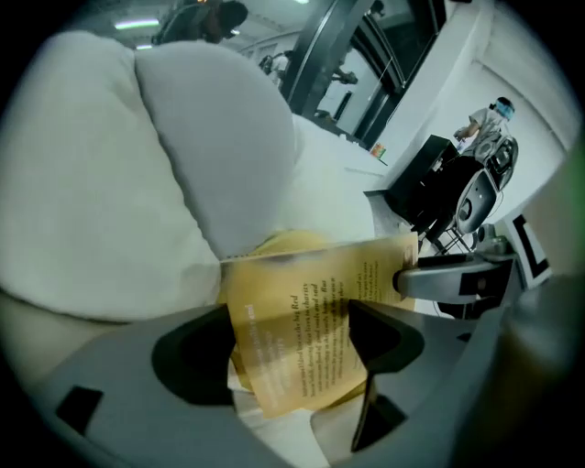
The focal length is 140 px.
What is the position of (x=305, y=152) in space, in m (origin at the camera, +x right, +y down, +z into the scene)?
(0.025, -0.156, 0.242)

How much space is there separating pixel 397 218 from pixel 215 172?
5.903 ft

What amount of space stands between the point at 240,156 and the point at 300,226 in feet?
0.60

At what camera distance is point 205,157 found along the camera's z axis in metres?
0.11

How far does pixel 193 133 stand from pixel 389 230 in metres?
1.34

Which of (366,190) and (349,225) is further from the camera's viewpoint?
(366,190)

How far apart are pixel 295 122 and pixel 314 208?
0.18 m

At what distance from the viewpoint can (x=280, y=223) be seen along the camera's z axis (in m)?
0.28

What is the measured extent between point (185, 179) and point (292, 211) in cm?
19.6

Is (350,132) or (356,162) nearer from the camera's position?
(356,162)

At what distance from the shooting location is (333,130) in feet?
2.43

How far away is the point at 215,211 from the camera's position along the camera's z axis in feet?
0.47

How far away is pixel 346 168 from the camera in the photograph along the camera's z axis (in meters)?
0.62

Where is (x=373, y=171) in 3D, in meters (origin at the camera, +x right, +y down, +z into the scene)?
(0.586, -0.454, 0.871)

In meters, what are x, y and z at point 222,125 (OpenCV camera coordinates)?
(-0.072, -0.112, 0.112)

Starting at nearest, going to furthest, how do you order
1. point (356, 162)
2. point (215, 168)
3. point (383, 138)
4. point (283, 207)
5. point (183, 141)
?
point (183, 141) → point (215, 168) → point (283, 207) → point (356, 162) → point (383, 138)

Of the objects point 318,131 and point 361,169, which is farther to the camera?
point 361,169

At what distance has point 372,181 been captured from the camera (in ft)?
3.46

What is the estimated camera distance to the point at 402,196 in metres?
1.38

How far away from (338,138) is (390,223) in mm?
910

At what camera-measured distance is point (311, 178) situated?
262 mm

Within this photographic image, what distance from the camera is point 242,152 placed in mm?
143

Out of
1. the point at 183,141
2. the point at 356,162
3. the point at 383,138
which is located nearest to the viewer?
the point at 183,141
